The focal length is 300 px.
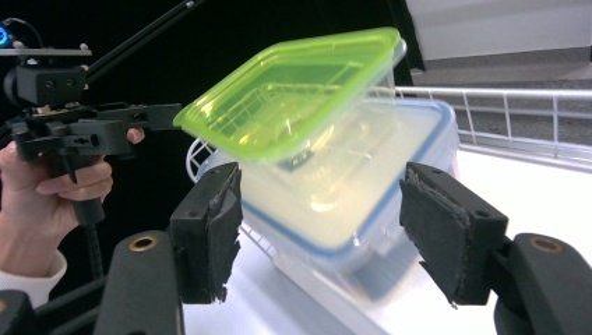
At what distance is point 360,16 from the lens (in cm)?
133.1

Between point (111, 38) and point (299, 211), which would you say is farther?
point (111, 38)

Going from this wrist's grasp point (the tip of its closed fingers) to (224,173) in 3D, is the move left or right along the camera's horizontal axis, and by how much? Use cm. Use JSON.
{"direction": "left", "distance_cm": 3.1}

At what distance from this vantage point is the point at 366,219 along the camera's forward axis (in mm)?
153

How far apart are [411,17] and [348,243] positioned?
1.981 meters

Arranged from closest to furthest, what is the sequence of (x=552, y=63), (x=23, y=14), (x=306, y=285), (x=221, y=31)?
(x=306, y=285) < (x=23, y=14) < (x=221, y=31) < (x=552, y=63)

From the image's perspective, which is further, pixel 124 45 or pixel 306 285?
pixel 124 45

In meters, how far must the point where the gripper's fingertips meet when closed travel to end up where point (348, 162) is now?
0.081

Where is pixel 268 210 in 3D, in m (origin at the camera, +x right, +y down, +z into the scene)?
(-0.017, 0.027, 0.194)

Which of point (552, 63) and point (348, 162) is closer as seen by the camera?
point (348, 162)

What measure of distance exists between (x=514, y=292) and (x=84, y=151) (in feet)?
0.852

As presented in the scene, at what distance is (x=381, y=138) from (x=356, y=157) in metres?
0.020

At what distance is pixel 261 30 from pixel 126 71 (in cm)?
52.3

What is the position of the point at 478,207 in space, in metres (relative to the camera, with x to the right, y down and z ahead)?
(0.044, 0.010, 0.072)

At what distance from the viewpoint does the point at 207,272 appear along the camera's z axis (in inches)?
2.84

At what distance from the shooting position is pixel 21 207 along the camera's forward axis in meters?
0.288

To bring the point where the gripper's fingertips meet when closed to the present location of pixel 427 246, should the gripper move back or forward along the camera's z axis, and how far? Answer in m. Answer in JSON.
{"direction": "back", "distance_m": 0.025}

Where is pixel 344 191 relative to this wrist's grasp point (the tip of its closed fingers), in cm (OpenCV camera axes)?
(1.9, 0.8, 6.1)

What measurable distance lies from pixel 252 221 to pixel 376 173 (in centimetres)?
8.7

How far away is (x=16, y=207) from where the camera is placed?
0.287 m

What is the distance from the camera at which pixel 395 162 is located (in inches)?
6.78

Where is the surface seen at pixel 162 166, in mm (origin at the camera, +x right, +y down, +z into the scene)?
(-483, -1, 1101)

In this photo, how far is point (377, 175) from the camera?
171 millimetres

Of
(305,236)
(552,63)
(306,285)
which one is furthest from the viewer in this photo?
(552,63)

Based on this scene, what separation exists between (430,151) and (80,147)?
0.786 feet

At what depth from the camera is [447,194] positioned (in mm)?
79

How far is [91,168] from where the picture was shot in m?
0.285
